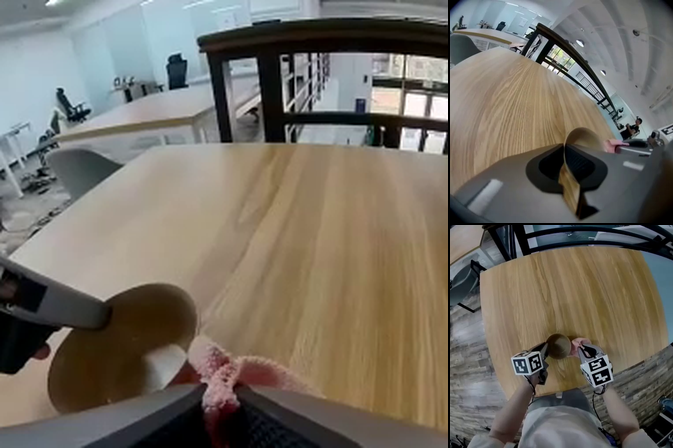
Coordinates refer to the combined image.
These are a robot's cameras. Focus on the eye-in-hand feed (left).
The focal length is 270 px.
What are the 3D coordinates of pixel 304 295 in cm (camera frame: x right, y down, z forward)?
(7.9, 6.9, 24.8)

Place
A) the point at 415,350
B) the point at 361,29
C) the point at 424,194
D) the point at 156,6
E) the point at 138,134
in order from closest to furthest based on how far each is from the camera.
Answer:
the point at 415,350 → the point at 424,194 → the point at 361,29 → the point at 138,134 → the point at 156,6

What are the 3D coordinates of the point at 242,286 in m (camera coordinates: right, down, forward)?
(0.019, 0.065, 0.270)

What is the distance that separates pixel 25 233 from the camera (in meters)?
2.363

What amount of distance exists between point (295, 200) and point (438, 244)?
202 millimetres

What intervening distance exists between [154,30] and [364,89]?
5.508 metres

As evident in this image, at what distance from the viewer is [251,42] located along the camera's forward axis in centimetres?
62.0

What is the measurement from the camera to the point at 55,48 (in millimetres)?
5231

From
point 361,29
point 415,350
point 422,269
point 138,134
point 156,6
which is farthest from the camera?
point 156,6

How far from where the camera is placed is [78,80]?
19.572 feet

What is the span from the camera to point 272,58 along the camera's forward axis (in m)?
0.631

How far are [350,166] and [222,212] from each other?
258 mm

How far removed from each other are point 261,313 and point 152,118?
1.103m

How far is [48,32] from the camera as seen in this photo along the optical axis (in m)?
4.964

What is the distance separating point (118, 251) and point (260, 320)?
0.736 feet

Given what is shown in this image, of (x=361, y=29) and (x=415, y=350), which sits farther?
(x=361, y=29)

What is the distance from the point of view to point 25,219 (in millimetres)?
2643

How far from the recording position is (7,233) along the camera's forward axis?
8.173 ft

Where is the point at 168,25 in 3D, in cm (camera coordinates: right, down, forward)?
(-109.8, -401.3, 473.8)

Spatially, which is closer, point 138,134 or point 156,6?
point 138,134

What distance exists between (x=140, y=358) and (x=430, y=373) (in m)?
0.235

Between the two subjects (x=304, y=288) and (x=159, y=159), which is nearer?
(x=304, y=288)

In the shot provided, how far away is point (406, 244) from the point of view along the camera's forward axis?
28.1 centimetres
